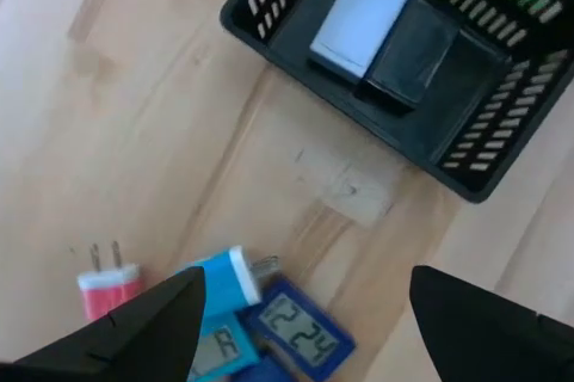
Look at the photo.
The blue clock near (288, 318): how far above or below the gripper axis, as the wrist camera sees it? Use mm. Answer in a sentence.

That's 82 millimetres down, gripper frame.

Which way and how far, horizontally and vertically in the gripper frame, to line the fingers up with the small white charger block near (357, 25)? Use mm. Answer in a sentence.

The gripper should go 36 millimetres to the right and 80 millimetres up.

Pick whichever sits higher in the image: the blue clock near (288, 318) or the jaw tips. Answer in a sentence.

In the image, the jaw tips appear higher than the blue clock near (288, 318).

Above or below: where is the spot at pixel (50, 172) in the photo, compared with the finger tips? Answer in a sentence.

In the photo, the spot at pixel (50, 172) is above the finger tips.

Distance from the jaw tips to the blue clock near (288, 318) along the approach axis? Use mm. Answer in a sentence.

I'd say 98 millimetres.

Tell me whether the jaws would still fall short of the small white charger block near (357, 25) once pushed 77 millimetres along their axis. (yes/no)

Yes.

